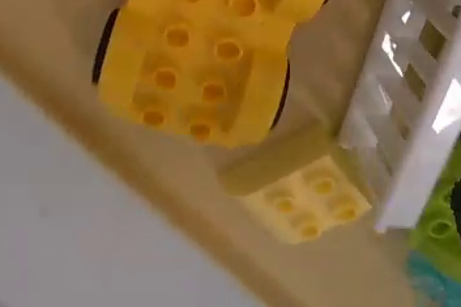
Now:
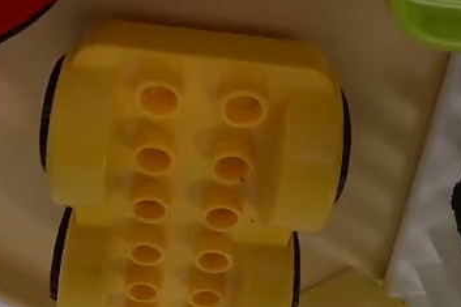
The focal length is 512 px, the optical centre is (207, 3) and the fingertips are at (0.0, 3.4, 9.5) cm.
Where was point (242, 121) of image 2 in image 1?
out of view
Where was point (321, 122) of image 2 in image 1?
out of view
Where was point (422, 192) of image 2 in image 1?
[380, 31]
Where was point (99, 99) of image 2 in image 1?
out of view
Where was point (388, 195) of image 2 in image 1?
[352, 43]
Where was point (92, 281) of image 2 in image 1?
[133, 53]
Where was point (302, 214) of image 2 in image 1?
[305, 1]
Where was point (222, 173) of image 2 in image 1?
out of view
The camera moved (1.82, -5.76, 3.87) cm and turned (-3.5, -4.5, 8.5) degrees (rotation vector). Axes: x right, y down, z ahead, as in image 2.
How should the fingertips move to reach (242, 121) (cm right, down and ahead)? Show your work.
Match in image 1: out of view, so can't triangulate
Depth by eye ~ 9.6 cm
Right of the camera = (x - centre x) * depth / focal length = (242 - 207) * 9.6 / 512 = 0.7 cm
Down from the camera = (y - centre y) * depth / focal length = (121 - 3) * 9.6 / 512 = 2.2 cm
From the fingertips = (right, down, depth) - fingertips = (0.7, 2.2, 9.6) - (0.0, 3.4, 9.5) = (0.7, -1.2, 0.1) cm
Between the fingers? maybe
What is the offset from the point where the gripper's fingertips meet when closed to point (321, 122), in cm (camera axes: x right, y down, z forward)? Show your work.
Match in image 1: out of view, so can't triangulate
Depth by eye ~ 9.4 cm
Right of the camera = (x - centre x) * depth / focal length = (321 - 207) * 9.4 / 512 = 2.1 cm
Down from the camera = (y - centre y) * depth / focal length = (122 - 3) * 9.4 / 512 = 2.2 cm
From the fingertips = (right, down, depth) - fingertips = (2.1, 2.2, 9.4) - (0.0, 3.4, 9.5) = (2.1, -1.2, -0.1) cm
Between the fingers? maybe
